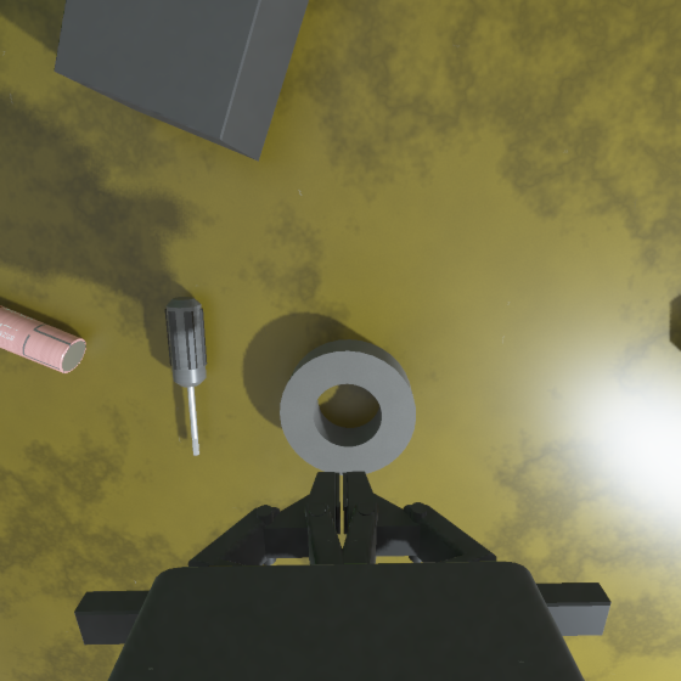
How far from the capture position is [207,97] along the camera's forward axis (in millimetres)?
134

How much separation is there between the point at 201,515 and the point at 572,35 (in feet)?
0.94

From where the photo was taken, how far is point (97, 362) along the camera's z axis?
217 mm

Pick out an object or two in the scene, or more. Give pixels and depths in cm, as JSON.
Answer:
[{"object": "screwdriver", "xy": [187, 350], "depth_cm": 19.5}, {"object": "battery", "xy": [39, 342], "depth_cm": 19.7}]

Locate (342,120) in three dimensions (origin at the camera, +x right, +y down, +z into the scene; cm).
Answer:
(0.1, -9.3, 17.9)

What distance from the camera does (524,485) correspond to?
221 mm

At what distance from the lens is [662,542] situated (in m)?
0.23

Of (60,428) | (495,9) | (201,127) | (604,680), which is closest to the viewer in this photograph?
(201,127)

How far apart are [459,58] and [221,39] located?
0.316ft

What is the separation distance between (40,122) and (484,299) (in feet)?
0.70

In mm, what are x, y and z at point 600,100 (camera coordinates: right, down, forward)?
(106, -98, 172)

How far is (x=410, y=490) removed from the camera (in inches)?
8.91

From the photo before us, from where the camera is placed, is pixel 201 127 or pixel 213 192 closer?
pixel 201 127

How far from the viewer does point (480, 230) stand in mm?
188

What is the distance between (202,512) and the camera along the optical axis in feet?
0.78

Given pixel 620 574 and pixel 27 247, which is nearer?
pixel 27 247

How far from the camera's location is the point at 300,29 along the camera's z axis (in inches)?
6.74

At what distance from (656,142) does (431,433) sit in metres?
0.16
